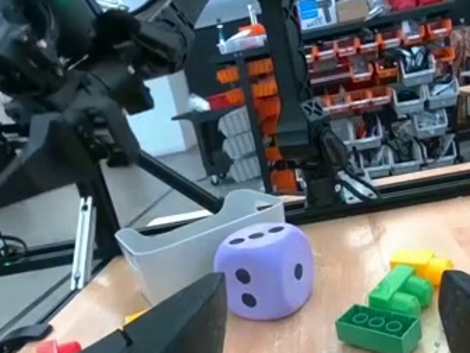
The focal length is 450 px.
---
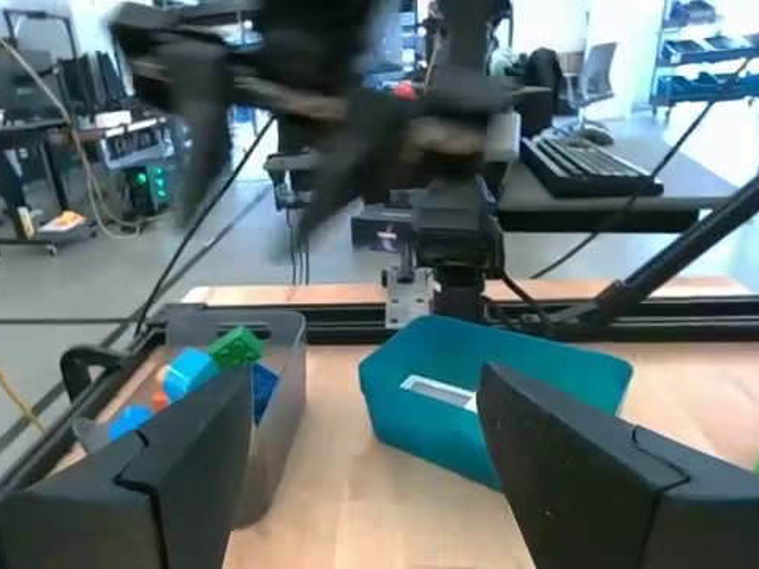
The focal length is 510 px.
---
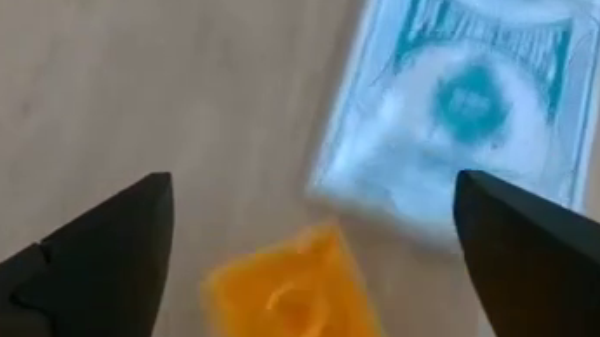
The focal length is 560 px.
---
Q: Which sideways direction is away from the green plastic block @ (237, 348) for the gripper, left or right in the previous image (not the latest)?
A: Right.
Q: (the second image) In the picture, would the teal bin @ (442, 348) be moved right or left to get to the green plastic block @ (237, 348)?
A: Left.
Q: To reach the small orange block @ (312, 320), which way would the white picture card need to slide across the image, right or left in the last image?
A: Left.
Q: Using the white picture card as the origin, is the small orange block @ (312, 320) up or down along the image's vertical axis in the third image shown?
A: Down.
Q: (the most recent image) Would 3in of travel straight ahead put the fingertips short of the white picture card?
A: Nope.
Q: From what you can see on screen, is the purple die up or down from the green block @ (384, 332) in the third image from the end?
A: Up.
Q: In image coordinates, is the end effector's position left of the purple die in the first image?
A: Nope.
